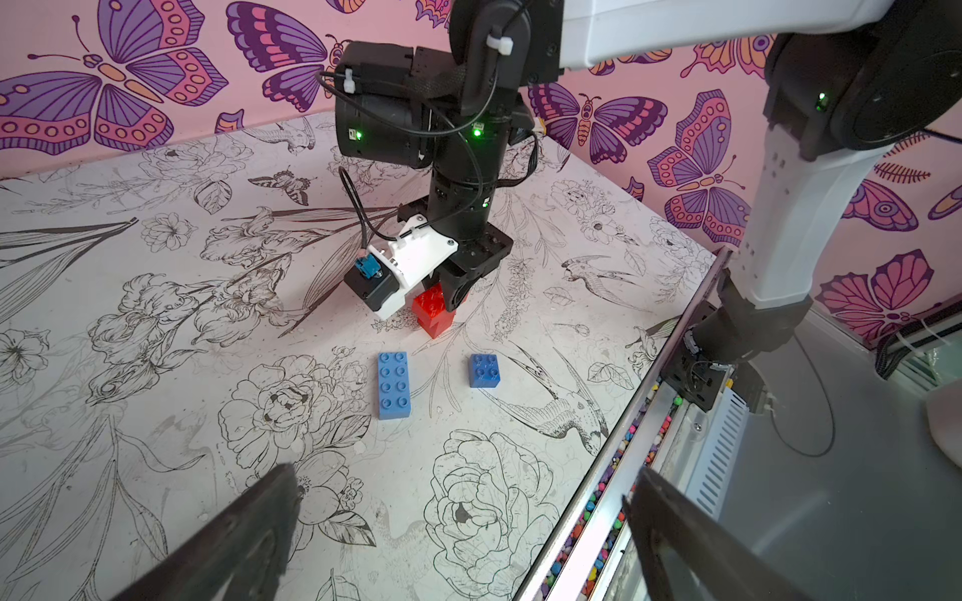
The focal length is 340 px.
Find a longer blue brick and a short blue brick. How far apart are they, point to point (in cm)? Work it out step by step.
Longer blue brick: pixel (393, 384), depth: about 35.6 cm
Short blue brick: pixel (483, 370), depth: about 38.6 cm
Gap across the image: about 9.7 cm
Depth gap = 38.6 - 35.6 = 3.0 cm
Straight-line distance = sqrt(gap across the image^2 + depth gap^2) = sqrt(9.7^2 + 3.0^2) = 10.2 cm
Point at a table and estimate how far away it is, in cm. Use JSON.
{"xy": [156, 364], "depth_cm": 33.2}
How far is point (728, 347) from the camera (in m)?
0.450
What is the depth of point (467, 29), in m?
0.202
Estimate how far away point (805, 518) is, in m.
0.394
